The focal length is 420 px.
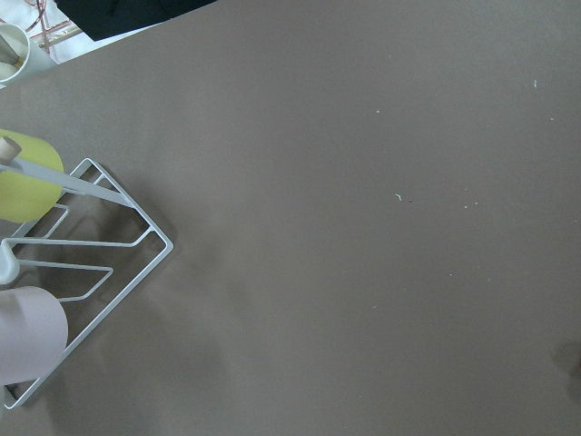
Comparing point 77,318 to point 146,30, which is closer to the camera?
point 77,318

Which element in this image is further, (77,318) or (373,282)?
(77,318)

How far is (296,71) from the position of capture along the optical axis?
432mm

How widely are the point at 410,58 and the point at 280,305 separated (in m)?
0.27

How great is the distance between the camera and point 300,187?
0.41m

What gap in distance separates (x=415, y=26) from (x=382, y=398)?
35.7 cm

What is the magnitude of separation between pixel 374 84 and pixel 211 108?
6.62 inches

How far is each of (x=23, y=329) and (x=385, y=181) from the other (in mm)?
322

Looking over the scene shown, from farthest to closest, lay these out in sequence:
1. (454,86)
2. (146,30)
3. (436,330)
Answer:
(146,30) > (454,86) > (436,330)

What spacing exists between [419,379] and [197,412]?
20.9 centimetres

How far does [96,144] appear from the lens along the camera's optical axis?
0.45 metres

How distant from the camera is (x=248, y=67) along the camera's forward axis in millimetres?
440

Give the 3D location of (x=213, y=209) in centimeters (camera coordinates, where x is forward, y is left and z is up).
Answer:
(42.5, 7.8, 1.1)

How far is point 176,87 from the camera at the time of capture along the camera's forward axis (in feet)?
1.47

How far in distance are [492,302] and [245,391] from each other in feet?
0.79

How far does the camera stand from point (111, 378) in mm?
417

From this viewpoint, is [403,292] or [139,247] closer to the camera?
[403,292]

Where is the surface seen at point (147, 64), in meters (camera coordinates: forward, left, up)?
(0.458, 0.156, 0.169)

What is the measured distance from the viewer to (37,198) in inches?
13.60

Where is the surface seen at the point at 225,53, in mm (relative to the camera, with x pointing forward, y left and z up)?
(446, 69, 177)

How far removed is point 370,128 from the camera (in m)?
0.41

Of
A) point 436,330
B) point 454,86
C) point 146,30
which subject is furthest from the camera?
point 146,30

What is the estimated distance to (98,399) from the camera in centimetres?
41.6
